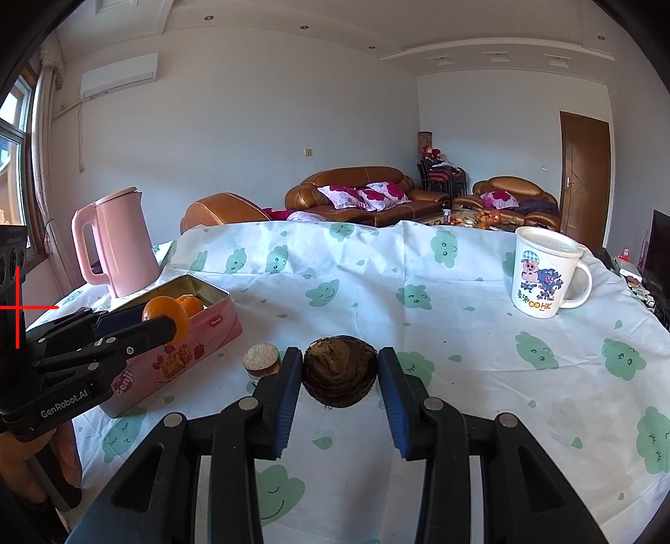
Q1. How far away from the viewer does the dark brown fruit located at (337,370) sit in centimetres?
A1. Approximately 11 cm.

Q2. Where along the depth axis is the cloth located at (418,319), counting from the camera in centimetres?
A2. Around 28 cm.

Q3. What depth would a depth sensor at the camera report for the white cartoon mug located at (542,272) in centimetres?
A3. About 23 cm.

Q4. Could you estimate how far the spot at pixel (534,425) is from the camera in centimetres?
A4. I'd say 13 cm.

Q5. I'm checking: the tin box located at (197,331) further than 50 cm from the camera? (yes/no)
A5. No

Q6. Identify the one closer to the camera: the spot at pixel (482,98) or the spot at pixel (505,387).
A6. I'd say the spot at pixel (505,387).

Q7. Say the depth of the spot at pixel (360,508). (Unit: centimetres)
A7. Estimated at 11 cm.

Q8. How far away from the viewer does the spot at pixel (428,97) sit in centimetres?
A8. 350 cm from the camera.

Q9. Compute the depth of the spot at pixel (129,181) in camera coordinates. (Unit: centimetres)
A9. 160 cm or so.

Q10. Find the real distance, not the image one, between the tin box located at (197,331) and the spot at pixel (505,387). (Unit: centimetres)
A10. About 30 cm apart.

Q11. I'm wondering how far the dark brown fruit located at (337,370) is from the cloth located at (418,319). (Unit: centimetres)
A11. About 19 cm, straight-line.

